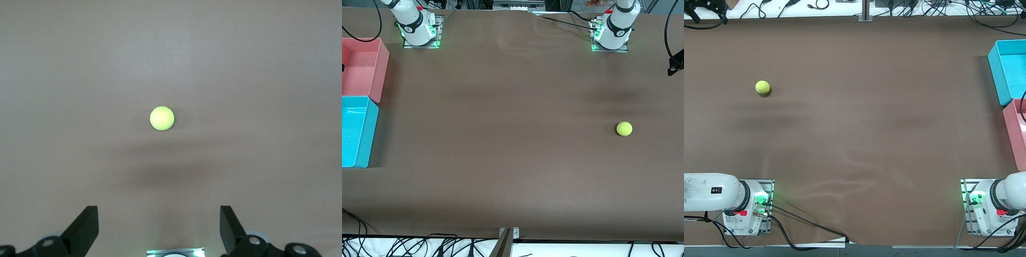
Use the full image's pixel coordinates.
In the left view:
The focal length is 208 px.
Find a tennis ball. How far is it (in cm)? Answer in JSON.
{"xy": [161, 118], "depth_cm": 54.3}
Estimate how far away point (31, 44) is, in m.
0.556
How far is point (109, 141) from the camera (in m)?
0.607
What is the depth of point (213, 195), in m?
0.639
